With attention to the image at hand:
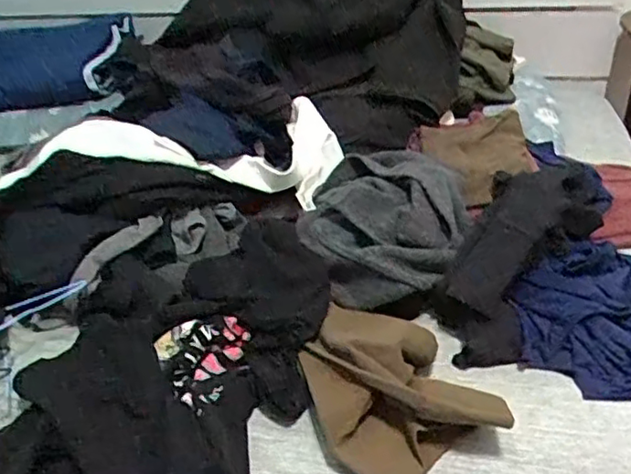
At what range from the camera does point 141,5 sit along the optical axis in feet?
7.043

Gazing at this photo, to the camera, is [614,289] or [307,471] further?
[614,289]

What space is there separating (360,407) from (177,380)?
0.219 m

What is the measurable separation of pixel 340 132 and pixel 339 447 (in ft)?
2.006

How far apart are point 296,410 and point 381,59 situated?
2.600 ft

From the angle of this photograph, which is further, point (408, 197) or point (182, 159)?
point (182, 159)

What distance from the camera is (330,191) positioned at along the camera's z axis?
0.865 meters

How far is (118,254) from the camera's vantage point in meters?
0.886

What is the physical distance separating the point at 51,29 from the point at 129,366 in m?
1.223

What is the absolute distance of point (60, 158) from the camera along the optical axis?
92.0 cm

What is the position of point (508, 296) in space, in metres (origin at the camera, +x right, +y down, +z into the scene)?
(0.242, 0.075, 0.793)

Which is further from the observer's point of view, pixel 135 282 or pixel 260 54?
pixel 260 54

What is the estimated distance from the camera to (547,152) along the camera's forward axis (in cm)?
106.3

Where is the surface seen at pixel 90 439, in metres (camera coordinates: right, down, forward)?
(-0.234, 0.212, 0.663)

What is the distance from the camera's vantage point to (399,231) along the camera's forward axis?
84.0cm

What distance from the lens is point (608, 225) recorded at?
922 millimetres

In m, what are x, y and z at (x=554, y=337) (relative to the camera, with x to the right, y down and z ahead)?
(0.286, 0.120, 0.760)

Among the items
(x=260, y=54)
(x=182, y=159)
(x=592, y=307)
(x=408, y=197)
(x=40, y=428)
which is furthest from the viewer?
(x=260, y=54)

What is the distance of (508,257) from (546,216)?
3.38 inches

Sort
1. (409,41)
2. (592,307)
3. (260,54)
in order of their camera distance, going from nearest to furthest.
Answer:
(592,307) < (260,54) < (409,41)

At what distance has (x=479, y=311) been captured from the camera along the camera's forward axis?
788mm

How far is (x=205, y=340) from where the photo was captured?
797 mm

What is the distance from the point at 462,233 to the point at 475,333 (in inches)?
5.69
